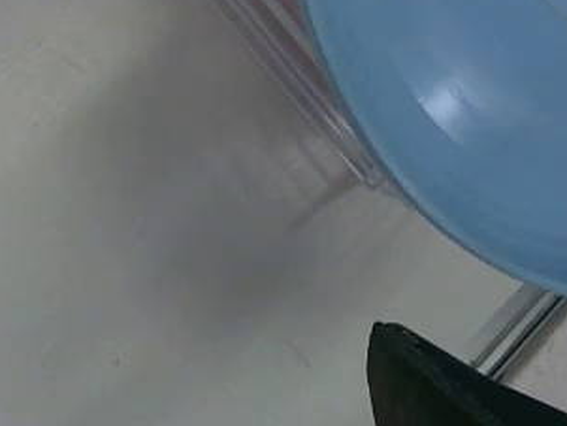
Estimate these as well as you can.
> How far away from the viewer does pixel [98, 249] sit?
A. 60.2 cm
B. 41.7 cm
B.
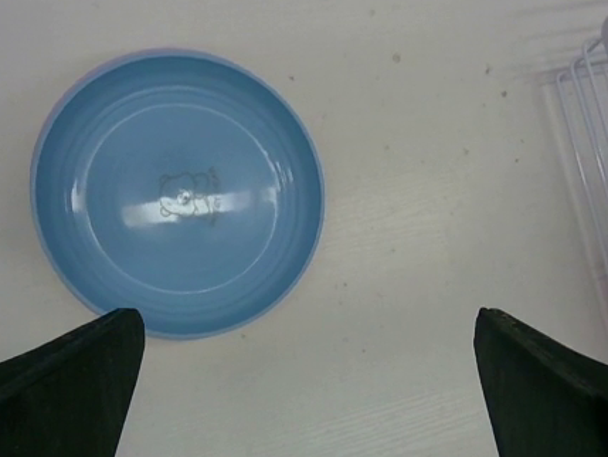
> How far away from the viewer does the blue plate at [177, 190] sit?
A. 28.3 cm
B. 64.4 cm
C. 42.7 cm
C.
